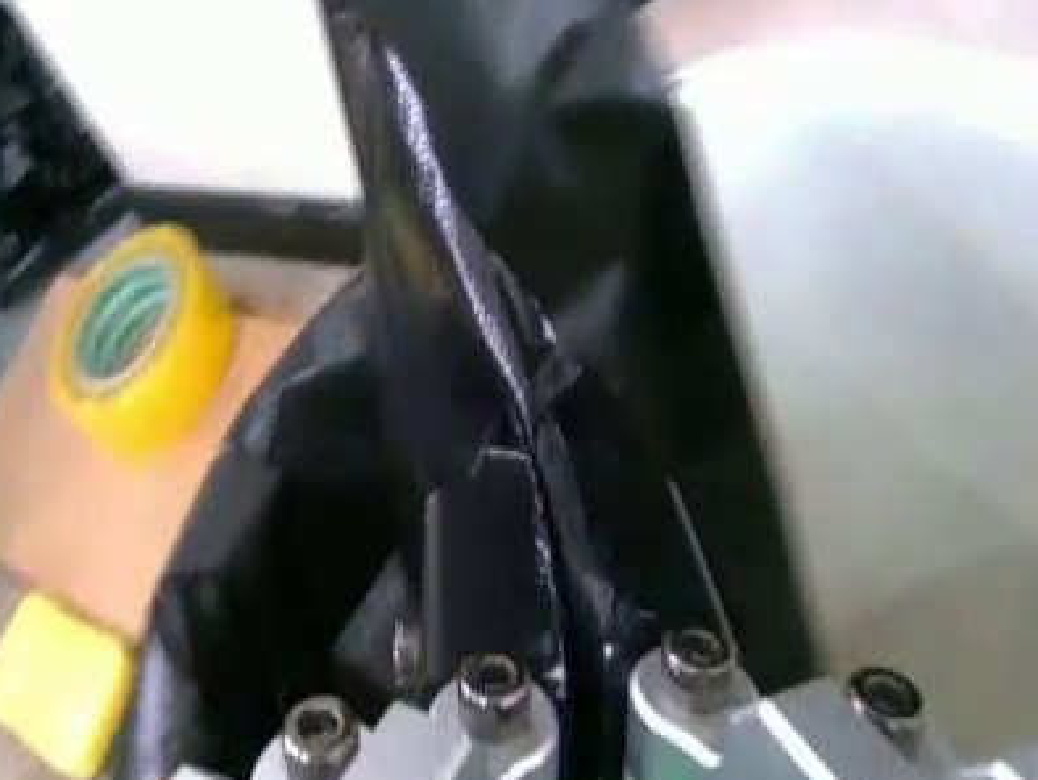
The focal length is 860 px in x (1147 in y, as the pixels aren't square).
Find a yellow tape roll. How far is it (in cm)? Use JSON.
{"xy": [148, 322], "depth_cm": 61.5}
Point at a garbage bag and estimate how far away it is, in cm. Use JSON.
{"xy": [507, 420], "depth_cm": 12.6}
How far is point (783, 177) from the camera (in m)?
0.23
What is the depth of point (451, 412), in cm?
13.1
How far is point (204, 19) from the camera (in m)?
0.56
